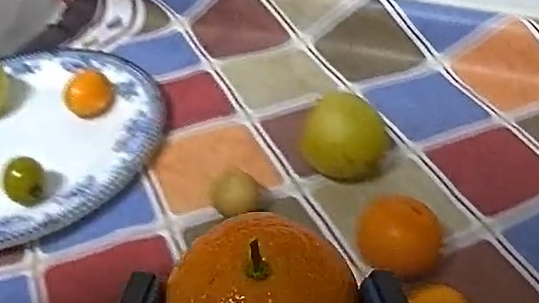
Input: In the camera view, which way is the small tan fruit seen at x=234, y=192 from the yellow-green fruit seen at x=346, y=139: left or right?
Output: Left.
Input: Left or right: which way does the yellow-green fruit seen at x=346, y=139 travel to reach the blue-rimmed plate seen at x=90, y=161 in this shot?
Output: Left.
Input: With the gripper camera view in mind, would the yellow-green fruit seen at x=346, y=139 be narrower than 2 cm?
Output: No.
Input: To get to the yellow-green fruit seen at x=346, y=139, does the small tan fruit seen at x=234, y=192 need to travel up or down in the frame?
Output: Up.
